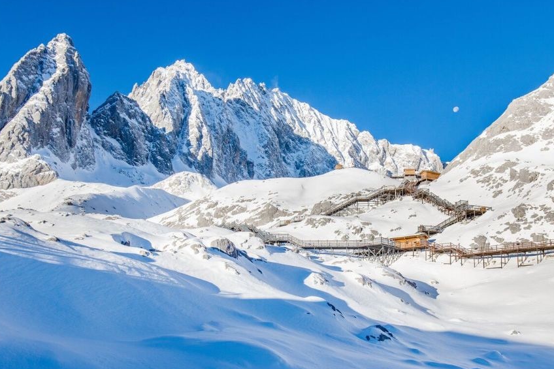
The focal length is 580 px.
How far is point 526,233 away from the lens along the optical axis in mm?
60643

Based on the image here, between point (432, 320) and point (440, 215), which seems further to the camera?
point (440, 215)

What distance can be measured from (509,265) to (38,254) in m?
42.1

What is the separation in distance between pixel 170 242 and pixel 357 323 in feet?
36.4

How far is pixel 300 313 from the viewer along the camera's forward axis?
66.2 feet

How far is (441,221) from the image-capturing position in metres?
72.5

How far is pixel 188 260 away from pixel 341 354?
40.2ft

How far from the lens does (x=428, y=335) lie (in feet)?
79.0

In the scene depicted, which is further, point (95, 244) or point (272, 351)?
point (95, 244)

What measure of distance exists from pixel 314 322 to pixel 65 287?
8179mm

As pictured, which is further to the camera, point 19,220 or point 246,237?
point 246,237

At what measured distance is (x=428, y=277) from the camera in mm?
48225

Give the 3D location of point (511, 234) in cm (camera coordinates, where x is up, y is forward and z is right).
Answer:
(-555, 6087, 2529)

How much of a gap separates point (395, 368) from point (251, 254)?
20.1m

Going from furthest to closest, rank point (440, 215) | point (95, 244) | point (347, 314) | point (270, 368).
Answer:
point (440, 215), point (95, 244), point (347, 314), point (270, 368)

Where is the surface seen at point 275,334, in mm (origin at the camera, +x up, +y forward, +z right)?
(-4302, 16230, -31)

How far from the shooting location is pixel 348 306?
27664 millimetres

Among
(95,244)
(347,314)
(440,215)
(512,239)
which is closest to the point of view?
(347,314)

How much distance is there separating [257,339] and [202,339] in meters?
1.83

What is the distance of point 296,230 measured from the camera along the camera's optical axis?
7441 centimetres

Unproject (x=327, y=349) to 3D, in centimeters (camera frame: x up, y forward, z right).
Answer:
(-458, 1557, 141)

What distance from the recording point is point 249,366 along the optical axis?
1136cm

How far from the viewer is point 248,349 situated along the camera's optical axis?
40.2 ft
